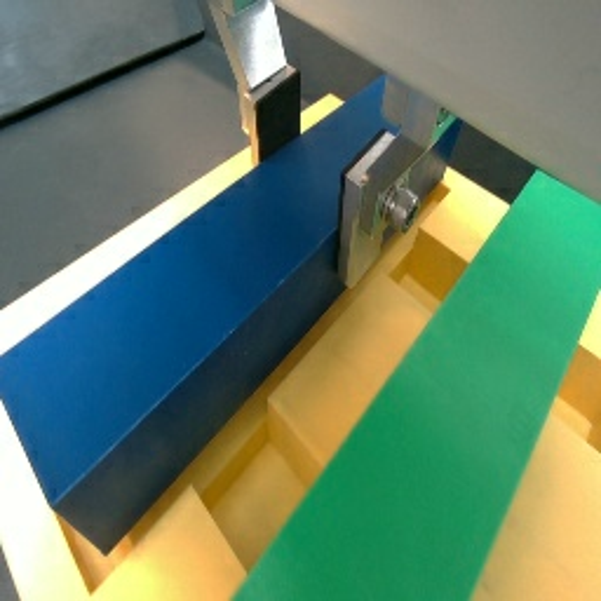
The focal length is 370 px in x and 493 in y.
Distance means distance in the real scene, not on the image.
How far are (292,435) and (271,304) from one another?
0.04 metres

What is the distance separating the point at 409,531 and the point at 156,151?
29.0 centimetres

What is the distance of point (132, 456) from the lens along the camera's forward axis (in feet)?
0.29

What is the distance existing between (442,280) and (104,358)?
0.508 ft

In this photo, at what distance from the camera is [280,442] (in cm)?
13.9

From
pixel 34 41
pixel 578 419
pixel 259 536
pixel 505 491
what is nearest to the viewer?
pixel 505 491

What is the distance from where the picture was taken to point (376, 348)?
0.14 metres

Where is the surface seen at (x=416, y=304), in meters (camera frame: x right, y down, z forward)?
(0.052, 0.001, 0.156)

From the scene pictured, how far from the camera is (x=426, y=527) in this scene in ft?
0.28

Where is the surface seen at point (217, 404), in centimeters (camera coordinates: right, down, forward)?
(-2.4, 2.4, 11.3)

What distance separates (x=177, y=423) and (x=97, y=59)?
0.36 metres

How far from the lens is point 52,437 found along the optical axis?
3.23 inches

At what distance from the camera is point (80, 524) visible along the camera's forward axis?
0.281 ft

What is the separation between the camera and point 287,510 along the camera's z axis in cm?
13.5

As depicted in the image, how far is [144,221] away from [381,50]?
0.14 m

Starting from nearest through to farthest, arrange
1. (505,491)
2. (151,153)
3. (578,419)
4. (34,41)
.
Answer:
(505,491) < (578,419) < (151,153) < (34,41)

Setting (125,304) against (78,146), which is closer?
(125,304)

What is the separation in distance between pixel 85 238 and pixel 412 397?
233 mm

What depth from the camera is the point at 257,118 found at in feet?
0.43

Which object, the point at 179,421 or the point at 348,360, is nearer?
the point at 179,421

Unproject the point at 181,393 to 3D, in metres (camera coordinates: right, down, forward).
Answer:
(-0.029, 0.018, 0.093)

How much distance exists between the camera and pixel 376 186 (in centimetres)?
10.8
